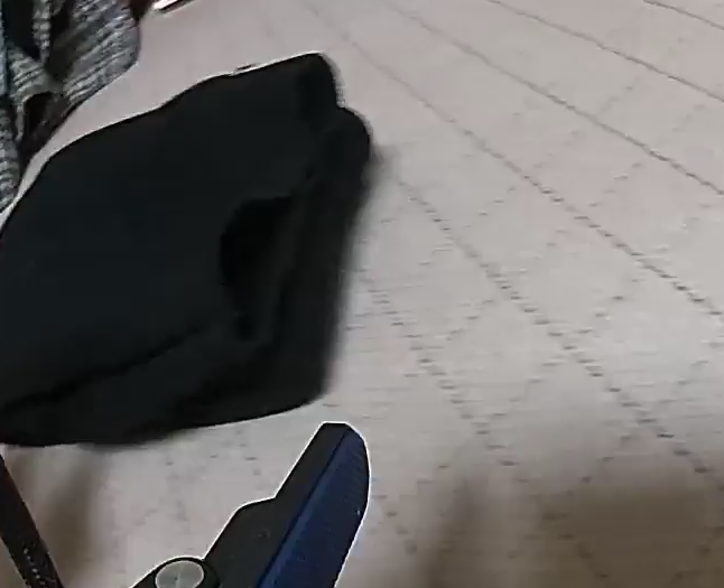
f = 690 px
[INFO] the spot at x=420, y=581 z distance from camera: 16.9 centimeters
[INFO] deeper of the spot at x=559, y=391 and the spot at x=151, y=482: the spot at x=151, y=482
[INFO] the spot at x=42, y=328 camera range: 25.2 centimeters
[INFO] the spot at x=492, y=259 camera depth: 22.6 centimeters
